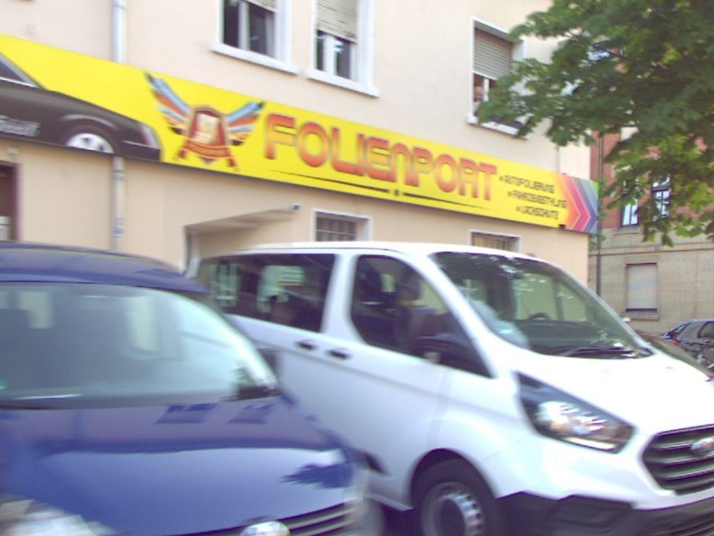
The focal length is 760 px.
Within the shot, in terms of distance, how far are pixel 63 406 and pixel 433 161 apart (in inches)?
387

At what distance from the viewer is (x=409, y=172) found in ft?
39.0

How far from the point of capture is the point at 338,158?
11.0 metres

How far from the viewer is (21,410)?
287 centimetres

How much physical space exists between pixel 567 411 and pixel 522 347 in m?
0.41

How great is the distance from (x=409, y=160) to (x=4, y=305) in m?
7.77

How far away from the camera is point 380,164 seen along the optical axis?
11488 mm

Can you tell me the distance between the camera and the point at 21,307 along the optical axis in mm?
5097

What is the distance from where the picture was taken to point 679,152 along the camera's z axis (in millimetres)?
10491

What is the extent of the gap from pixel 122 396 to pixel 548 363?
7.32 feet

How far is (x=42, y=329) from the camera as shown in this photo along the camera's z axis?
203 inches

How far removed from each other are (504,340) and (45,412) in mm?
2498

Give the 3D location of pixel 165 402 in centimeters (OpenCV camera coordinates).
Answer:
(-83, 56, 323)

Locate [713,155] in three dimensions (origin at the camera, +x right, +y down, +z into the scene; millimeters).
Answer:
(4580, -1378, 9927)

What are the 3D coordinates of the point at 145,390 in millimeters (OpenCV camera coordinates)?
(-941, 525, 3344)

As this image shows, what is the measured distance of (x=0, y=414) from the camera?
282 centimetres

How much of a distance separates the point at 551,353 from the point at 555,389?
11.0 inches

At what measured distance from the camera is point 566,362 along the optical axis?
13.7 ft
